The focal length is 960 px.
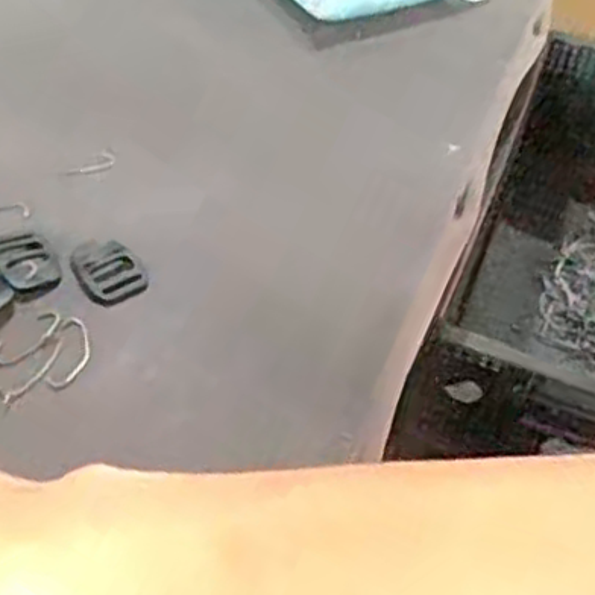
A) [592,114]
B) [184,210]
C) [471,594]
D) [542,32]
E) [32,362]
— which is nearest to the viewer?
[471,594]

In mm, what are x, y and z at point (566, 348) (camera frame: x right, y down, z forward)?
(193, 36, 697)

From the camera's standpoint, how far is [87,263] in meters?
0.465

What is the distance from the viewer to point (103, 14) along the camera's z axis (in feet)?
2.059

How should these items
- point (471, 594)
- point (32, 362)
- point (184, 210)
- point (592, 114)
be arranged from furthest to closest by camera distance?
point (592, 114) → point (184, 210) → point (32, 362) → point (471, 594)

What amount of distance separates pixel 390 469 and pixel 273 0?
0.417 meters

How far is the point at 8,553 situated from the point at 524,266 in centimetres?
53.7

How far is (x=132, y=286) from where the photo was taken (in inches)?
18.18

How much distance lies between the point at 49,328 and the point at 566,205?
486 mm

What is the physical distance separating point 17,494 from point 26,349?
133mm

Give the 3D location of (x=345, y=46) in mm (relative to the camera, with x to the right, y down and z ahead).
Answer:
(32, -167, 628)

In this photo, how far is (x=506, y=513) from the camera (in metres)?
0.292

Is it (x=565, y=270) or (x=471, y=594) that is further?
(x=565, y=270)

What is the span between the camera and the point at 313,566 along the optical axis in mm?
291

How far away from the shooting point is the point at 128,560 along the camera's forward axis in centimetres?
29.2

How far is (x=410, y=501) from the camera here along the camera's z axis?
301 millimetres

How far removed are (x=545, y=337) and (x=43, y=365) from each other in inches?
15.77

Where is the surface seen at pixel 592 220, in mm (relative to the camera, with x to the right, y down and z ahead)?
(240, -63, 782)

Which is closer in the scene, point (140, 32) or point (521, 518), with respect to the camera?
point (521, 518)

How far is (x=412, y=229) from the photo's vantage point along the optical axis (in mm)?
514

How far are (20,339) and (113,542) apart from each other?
16.4cm

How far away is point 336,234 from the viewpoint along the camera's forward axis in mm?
508

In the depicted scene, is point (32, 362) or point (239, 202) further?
point (239, 202)
